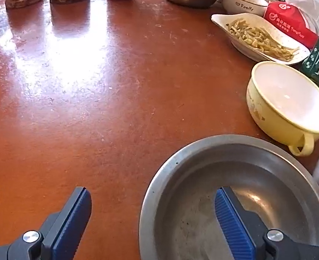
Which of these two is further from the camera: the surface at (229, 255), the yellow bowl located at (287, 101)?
the yellow bowl located at (287, 101)
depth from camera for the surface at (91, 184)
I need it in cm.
around 17.4cm
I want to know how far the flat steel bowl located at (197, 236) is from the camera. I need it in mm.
around 157mm
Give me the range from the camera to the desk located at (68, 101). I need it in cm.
around 22.7cm
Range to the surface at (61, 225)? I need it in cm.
around 8.1cm
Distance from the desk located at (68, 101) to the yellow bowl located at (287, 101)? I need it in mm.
around 258mm
